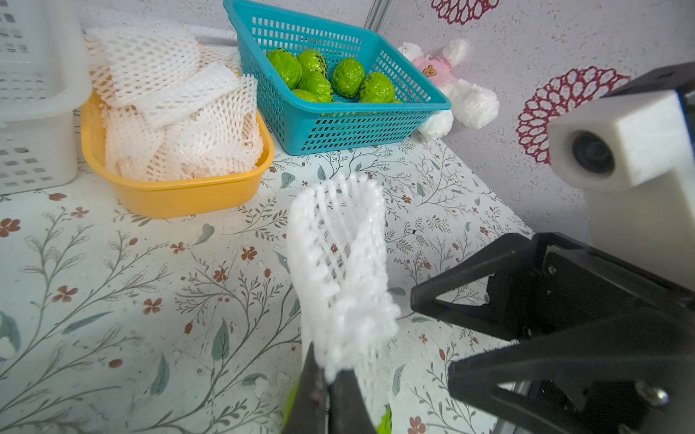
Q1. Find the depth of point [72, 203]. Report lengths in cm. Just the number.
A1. 23.0

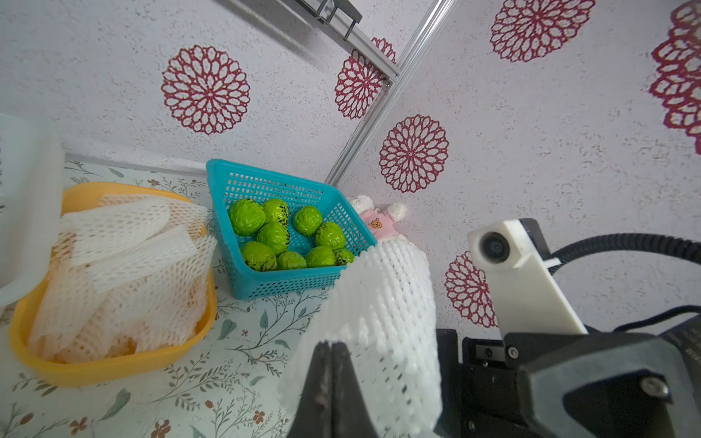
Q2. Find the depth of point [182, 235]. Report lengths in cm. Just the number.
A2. 31.5

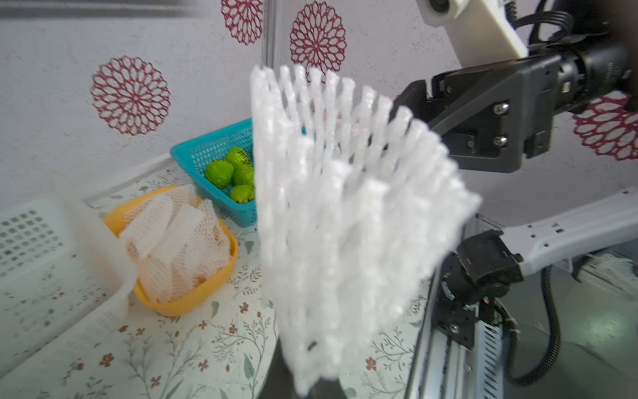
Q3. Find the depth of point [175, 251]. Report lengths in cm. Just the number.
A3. 36.0

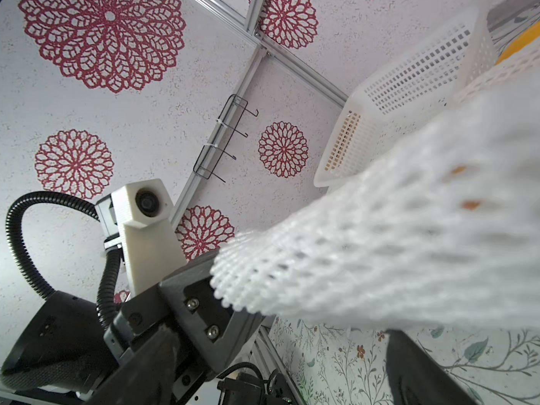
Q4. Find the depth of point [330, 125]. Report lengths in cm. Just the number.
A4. 88.3

